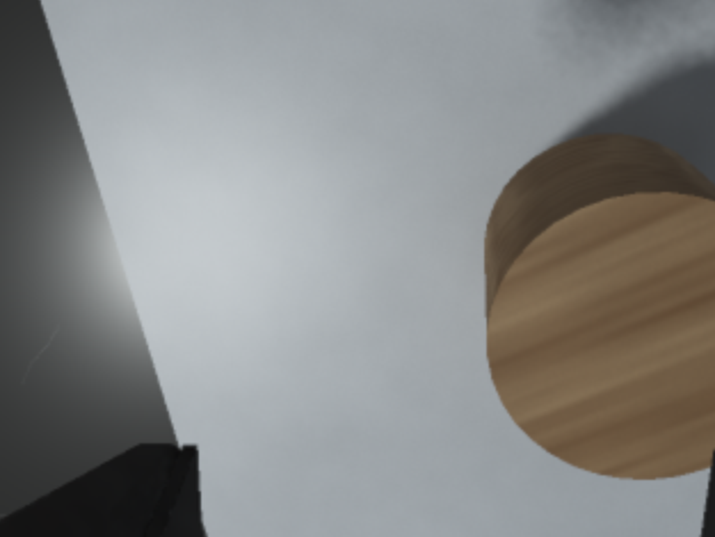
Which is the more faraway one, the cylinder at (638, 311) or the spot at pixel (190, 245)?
spot at pixel (190, 245)

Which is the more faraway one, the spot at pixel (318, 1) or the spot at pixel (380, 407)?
spot at pixel (380, 407)

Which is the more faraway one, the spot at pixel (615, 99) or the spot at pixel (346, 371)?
spot at pixel (346, 371)

